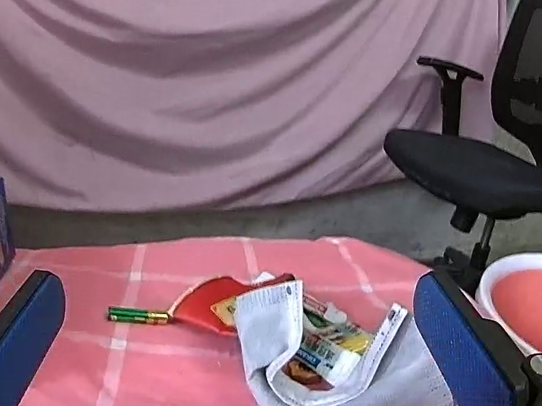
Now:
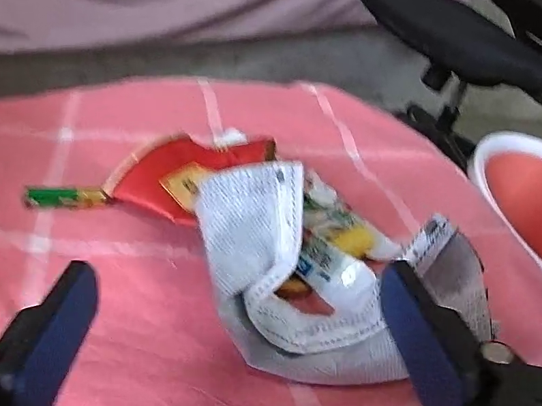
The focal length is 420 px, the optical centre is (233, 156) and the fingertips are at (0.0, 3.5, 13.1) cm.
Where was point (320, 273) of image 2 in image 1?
[325, 364]
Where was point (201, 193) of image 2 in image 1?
[234, 303]
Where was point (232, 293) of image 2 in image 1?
[256, 368]
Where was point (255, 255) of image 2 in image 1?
[273, 343]
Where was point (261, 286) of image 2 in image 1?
[277, 362]
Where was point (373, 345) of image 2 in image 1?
[361, 401]
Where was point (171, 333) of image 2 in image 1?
[214, 401]
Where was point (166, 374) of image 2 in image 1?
out of view
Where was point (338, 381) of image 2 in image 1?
out of view
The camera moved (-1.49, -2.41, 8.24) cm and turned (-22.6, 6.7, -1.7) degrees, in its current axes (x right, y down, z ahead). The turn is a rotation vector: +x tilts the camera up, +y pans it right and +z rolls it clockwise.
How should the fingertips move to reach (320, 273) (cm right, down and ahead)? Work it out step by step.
Match in image 1: (325, 364)
Lens distortion: too large to triangulate
Depth by eye: about 18.2 cm
Right of the camera: about 3.9 cm
Down from the camera: about 5.3 cm
Offset = (right, down, depth) - fingertips = (3.9, 5.3, 18.2) - (0.0, 3.5, 13.1) = (3.9, 1.8, 5.1) cm
Between the fingers? no
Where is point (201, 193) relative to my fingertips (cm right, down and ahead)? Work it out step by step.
Match in image 1: (234, 303)
Lens distortion: too large to triangulate
Depth by eye: about 16.3 cm
Right of the camera = (x - centre x) * depth / focal length = (201 - 233) * 16.3 / 420 = -1.2 cm
Down from the camera = (y - centre y) * depth / focal length = (193 - 156) * 16.3 / 420 = 1.4 cm
Offset = (right, down, depth) - fingertips = (-1.2, 1.4, 16.3) - (0.0, 3.5, 13.1) = (-1.2, -2.1, 3.2) cm
Between the fingers? no
